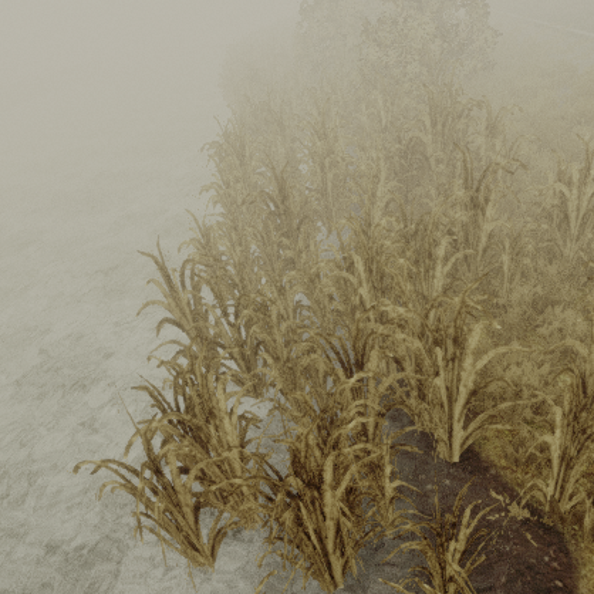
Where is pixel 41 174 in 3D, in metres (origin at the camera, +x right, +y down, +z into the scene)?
(-10.59, -5.00, 18.67)

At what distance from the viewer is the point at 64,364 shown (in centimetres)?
678

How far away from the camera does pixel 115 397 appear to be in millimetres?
5928

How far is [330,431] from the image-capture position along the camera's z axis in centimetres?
319

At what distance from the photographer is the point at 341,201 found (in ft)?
28.5

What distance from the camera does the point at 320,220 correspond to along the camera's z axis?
29.0 ft

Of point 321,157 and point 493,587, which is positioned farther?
point 321,157

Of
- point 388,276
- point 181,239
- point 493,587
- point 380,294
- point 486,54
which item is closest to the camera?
point 493,587

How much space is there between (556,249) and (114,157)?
17426 mm

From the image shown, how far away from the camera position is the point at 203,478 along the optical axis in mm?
3373

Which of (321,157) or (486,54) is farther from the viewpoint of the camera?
(486,54)

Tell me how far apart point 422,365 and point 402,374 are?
1.28 feet

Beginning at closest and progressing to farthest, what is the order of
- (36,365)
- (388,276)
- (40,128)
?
(388,276)
(36,365)
(40,128)

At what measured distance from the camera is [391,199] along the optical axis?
7.28m

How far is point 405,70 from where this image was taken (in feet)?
41.5

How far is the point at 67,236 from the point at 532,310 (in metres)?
10.8

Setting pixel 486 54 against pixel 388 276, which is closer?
pixel 388 276

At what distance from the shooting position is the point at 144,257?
972 centimetres

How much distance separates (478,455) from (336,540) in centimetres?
184

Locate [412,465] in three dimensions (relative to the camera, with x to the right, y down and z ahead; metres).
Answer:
(1.09, 1.61, 4.26)

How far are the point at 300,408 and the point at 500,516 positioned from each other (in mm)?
2032
